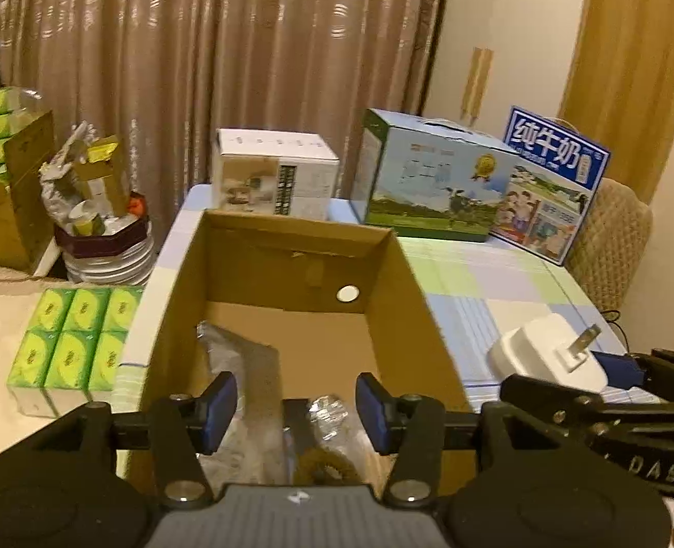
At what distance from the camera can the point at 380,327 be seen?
0.440 m

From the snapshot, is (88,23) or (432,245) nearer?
(432,245)

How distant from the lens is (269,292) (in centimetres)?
46.2

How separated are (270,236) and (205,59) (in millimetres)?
1166

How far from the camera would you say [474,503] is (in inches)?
2.10

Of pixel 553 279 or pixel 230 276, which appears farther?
pixel 553 279

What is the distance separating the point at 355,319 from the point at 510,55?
887mm

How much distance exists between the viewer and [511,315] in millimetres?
577

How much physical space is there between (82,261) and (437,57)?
1444 mm

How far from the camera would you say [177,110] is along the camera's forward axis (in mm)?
1348

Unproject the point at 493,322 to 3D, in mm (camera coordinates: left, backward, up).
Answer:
(-242, -554, -72)

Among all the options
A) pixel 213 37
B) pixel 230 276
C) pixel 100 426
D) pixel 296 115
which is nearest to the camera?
pixel 100 426

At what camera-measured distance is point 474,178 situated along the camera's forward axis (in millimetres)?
659

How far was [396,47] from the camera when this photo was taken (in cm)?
129.4

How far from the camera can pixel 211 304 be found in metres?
0.459

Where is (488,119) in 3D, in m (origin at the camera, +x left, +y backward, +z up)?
(-0.447, -0.996, 0.448)

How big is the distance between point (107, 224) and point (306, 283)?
77.2cm

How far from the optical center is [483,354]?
1.606 ft

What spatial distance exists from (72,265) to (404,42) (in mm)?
1392

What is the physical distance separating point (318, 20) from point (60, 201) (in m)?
1.126

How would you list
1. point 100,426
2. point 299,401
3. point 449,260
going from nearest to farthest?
point 100,426
point 299,401
point 449,260

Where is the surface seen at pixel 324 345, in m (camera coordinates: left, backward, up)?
(0.014, -0.447, -0.083)
